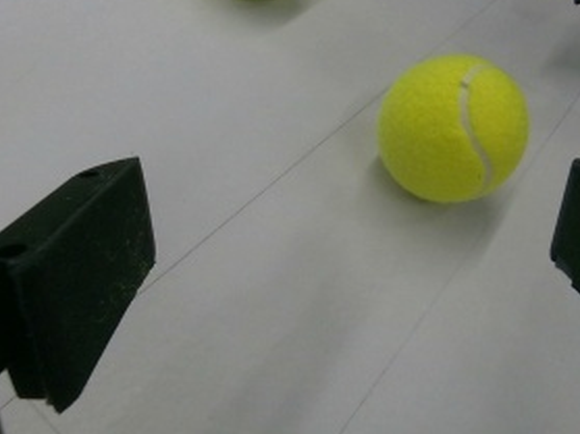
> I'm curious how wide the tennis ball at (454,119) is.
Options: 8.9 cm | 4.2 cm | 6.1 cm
6.1 cm
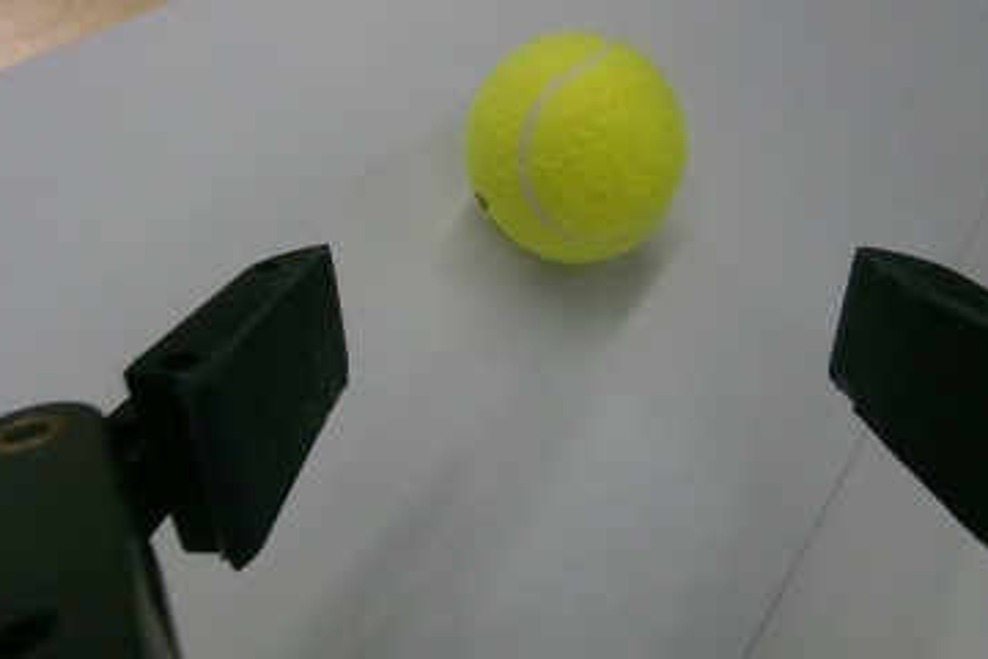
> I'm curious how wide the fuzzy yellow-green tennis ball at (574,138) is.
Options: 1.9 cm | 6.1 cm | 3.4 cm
6.1 cm
